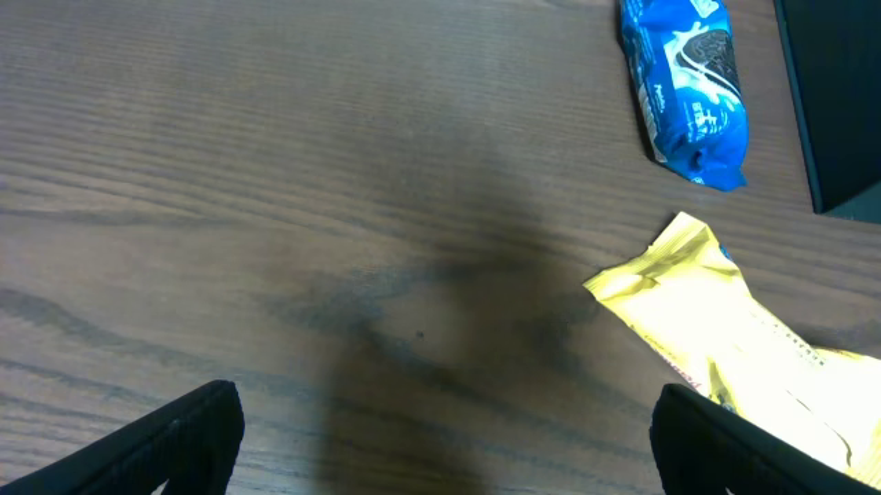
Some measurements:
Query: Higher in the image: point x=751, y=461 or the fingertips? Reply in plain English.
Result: In the image, the fingertips appear higher than point x=751, y=461.
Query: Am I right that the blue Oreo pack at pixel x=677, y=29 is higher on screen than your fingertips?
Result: Yes.
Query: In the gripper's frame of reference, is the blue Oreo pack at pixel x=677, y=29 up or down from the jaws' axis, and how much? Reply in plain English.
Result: For the arm to point straight at the blue Oreo pack at pixel x=677, y=29, its up/down shift in the tool frame is 7.3 centimetres up.
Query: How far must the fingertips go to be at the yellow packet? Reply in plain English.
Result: Straight-line range from the fingertips to the yellow packet: 15.3 centimetres.
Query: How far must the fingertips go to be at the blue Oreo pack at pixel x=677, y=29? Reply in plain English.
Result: Straight-line range from the fingertips to the blue Oreo pack: 24.0 centimetres.
